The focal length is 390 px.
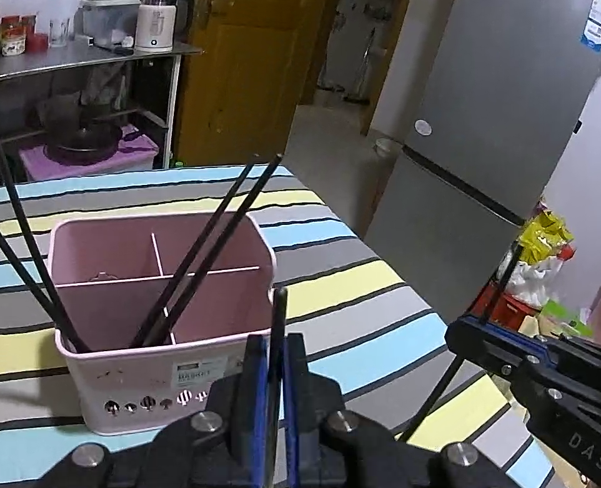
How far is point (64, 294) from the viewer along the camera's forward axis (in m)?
0.21

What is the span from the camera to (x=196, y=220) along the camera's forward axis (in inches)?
10.98

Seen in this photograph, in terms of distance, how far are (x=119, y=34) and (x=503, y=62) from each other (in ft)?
4.46

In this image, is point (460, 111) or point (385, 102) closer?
point (460, 111)

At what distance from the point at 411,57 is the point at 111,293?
119.81 inches

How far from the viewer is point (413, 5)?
2.48 m

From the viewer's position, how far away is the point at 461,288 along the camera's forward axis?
4.133 ft

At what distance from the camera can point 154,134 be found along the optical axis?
1.52 m

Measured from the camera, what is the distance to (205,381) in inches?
10.08

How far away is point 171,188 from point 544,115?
3.315 feet

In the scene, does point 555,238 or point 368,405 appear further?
point 555,238

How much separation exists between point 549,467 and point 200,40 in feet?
5.59

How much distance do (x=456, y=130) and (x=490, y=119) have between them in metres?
0.12

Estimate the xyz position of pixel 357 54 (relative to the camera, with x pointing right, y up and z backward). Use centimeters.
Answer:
(62.6, 199.7, -369.9)

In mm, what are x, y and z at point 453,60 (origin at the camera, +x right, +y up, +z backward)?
(479, 559, -1019)

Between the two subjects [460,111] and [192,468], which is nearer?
[192,468]

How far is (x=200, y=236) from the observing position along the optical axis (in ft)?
0.80

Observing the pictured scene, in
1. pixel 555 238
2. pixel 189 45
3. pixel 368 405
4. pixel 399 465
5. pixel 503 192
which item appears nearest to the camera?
pixel 399 465

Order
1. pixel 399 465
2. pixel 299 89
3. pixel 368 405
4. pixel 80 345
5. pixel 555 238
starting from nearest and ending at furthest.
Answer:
pixel 399 465, pixel 80 345, pixel 368 405, pixel 555 238, pixel 299 89

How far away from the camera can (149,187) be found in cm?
54.8

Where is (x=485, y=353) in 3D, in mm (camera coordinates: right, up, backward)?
(89, -52, -163)

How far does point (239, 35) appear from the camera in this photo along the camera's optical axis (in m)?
1.55

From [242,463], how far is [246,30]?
1.82 metres
